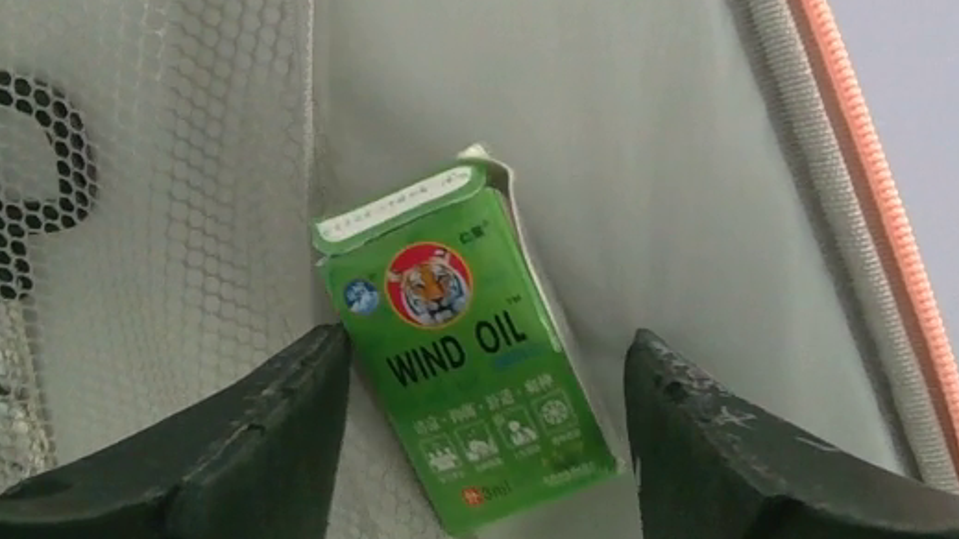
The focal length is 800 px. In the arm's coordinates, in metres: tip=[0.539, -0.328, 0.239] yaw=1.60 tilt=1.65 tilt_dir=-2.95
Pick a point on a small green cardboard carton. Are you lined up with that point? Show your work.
Small green cardboard carton: pixel (451, 318)
Spot straight below the gripper: (480, 342)
Error right in the image: about -0.012 m
Error up in the image: about -0.004 m
Image right, in the arm's axes = (cos(yaw), sin(yaw)) = (cos(1.60), sin(1.60)) = (-0.029, 1.000)
Image up, in the arm's axes = (-sin(yaw), cos(yaw)) = (-1.000, -0.029)
Move = error right * image right + error up * image up = -0.012 * (-0.029, 1.000) + (-0.004) * (-1.000, -0.029) = (0.004, -0.012) m
New position = tip + move = (0.539, -0.328) + (0.004, -0.012) = (0.543, -0.340) m
Length of the move = sqrt(0.004^2 + (-0.012)^2) = 0.013 m
Lined up (within 0.02 m)? 0.013 < 0.02, so yes
